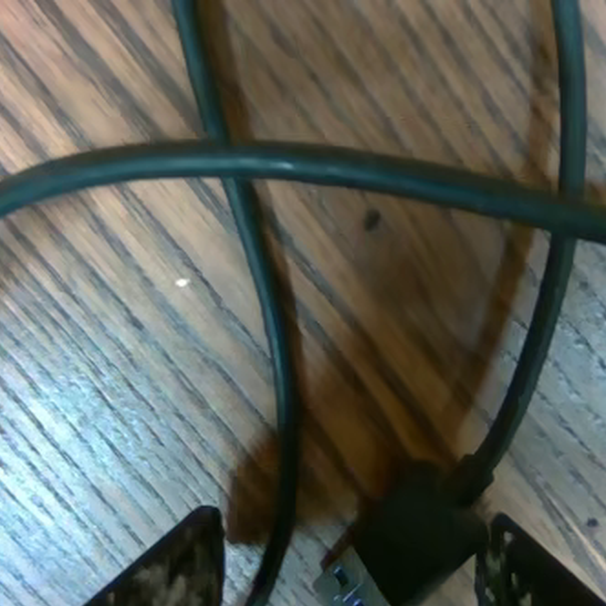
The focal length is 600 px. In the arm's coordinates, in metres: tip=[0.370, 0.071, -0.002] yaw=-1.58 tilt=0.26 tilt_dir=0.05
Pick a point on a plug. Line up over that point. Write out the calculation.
Plug: at (420, 535)
Spot straight below the gripper: (350, 539)
Gap right in the image ≈ 0.010 m
Gap up in the image ≈ 0.004 m
Image right, in the arm's axes = (cos(yaw), sin(yaw)) = (cos(-1.58), sin(-1.58)) = (-0.009, -1.000)
Image up, in the arm's axes = (-sin(yaw), cos(yaw)) = (1.000, -0.009)
Move = gap right × image right + gap up × image up = 0.010 × (-0.009, -1.000) + 0.004 × (1.000, -0.009) = (0.004, -0.010) m
Goal = tip + move = (0.370, 0.071) + (0.004, -0.010) = (0.374, 0.061) m
Length of the move = √(0.004² + (-0.010)²) = 0.011 m
Already lined up (within 0.02 m)? 0.011 < 0.02, so yes
